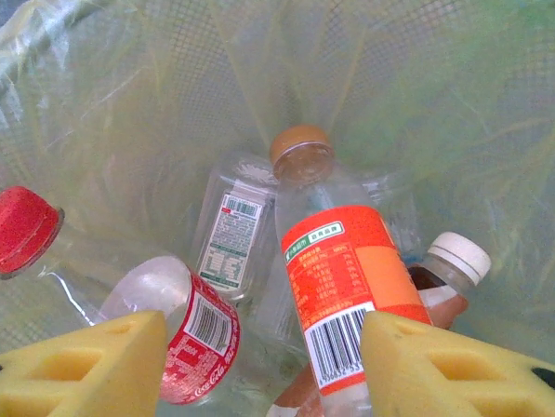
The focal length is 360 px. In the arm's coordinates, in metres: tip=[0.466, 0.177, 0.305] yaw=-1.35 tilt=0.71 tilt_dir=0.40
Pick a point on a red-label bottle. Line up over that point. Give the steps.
Red-label bottle: pixel (195, 329)
Going straight down, the gripper lands at: (291, 305)
Offset right in the picture: about -0.043 m
Offset up in the picture: about -0.011 m
Picture right, in the arm's axes = (cos(yaw), sin(yaw)) = (cos(-1.35), sin(-1.35)) = (0.219, -0.976)
Picture up, in the arm's axes = (-sin(yaw), cos(yaw)) = (0.976, 0.219)
Move = offset right * picture right + offset up * picture up = -0.043 * (0.219, -0.976) + (-0.011) * (0.976, 0.219) = (-0.020, 0.040) m
New position = tip + move = (0.466, 0.177) + (-0.020, 0.040) = (0.446, 0.217) m
Distance to move = sqrt((-0.020)^2 + 0.040^2) = 0.045 m
Lined up before the move (within 0.02 m)? 0.045 >= 0.02, so no
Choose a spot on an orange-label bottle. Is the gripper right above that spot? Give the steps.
Orange-label bottle: pixel (343, 287)
Going straight down, the gripper lands at: (291, 305)
Offset right in the picture: about 0.024 m
Offset up in the picture: about 0.008 m
Picture right, in the arm's axes = (cos(yaw), sin(yaw)) = (cos(-1.35), sin(-1.35)) = (0.219, -0.976)
Picture up, in the arm's axes = (-sin(yaw), cos(yaw)) = (0.976, 0.219)
Move = offset right * picture right + offset up * picture up = 0.024 * (0.219, -0.976) + 0.008 * (0.976, 0.219) = (0.013, -0.022) m
New position = tip + move = (0.466, 0.177) + (0.013, -0.022) = (0.479, 0.155) m
Distance to move = sqrt(0.013^2 + (-0.022)^2) = 0.026 m
Lined up (within 0.02 m)? 0.026 >= 0.02, so no
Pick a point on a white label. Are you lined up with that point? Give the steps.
White label: pixel (235, 227)
Going straight down, the gripper lands at: (291, 305)
Offset right in the picture: about -0.041 m
Offset up in the picture: about 0.045 m
Picture right, in the arm's axes = (cos(yaw), sin(yaw)) = (cos(-1.35), sin(-1.35)) = (0.219, -0.976)
Picture up, in the arm's axes = (-sin(yaw), cos(yaw)) = (0.976, 0.219)
Move = offset right * picture right + offset up * picture up = -0.041 * (0.219, -0.976) + 0.045 * (0.976, 0.219) = (0.035, 0.050) m
New position = tip + move = (0.466, 0.177) + (0.035, 0.050) = (0.501, 0.227) m
Distance to move = sqrt(0.035^2 + 0.050^2) = 0.061 m
Lined up (within 0.02 m)? 0.061 >= 0.02, so no
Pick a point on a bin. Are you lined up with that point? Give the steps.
Bin: pixel (407, 63)
Going straight down, the gripper lands at: (291, 305)
Offset right in the picture: about 0.058 m
Offset up in the picture: about 0.106 m
Picture right, in the arm's axes = (cos(yaw), sin(yaw)) = (cos(-1.35), sin(-1.35)) = (0.219, -0.976)
Picture up, in the arm's axes = (-sin(yaw), cos(yaw)) = (0.976, 0.219)
Move = offset right * picture right + offset up * picture up = 0.058 * (0.219, -0.976) + 0.106 * (0.976, 0.219) = (0.116, -0.033) m
New position = tip + move = (0.466, 0.177) + (0.116, -0.033) = (0.582, 0.144) m
Distance to move = sqrt(0.116^2 + (-0.033)^2) = 0.121 m
Lined up (within 0.02 m)? 0.121 >= 0.02, so no
